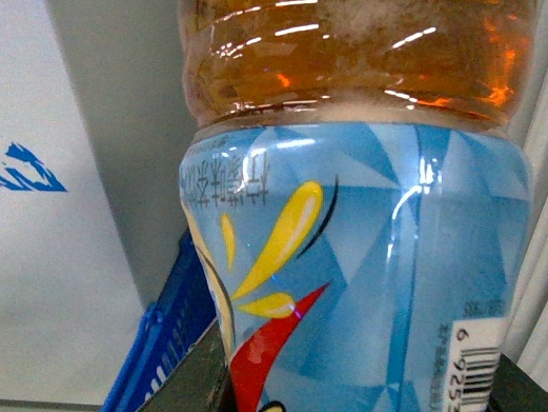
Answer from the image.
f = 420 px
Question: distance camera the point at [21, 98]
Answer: 13.1 in

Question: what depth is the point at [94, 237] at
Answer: 16.4 in

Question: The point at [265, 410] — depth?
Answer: 2.5 in

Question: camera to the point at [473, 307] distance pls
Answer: 2.4 in

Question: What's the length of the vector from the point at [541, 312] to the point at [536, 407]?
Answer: 17.5 in

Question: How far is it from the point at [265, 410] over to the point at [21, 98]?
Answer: 13.8 in

